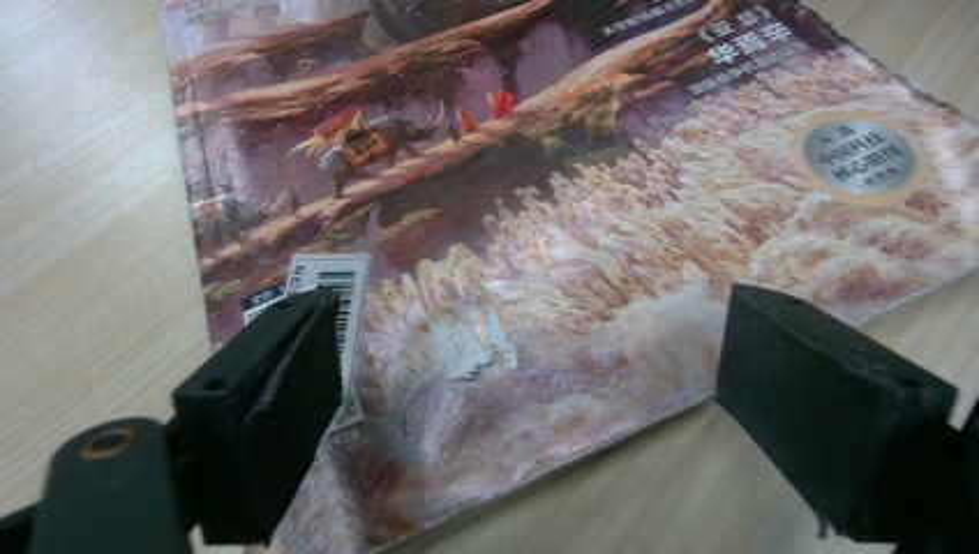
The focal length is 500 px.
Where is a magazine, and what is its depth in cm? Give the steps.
Position in the image: (525, 167)
Edges: (202, 277), (954, 277)
Span in the image = 954 - 202 = 752 px
True span ~ 18.0 cm
Distance from the camera = focal length * true span / span in the image = 500 * 18.0 / 752 = 12.0 cm
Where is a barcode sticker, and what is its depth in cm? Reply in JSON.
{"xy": [335, 271], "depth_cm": 12.4}
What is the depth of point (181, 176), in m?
0.15
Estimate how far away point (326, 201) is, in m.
0.13
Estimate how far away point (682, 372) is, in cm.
10.4
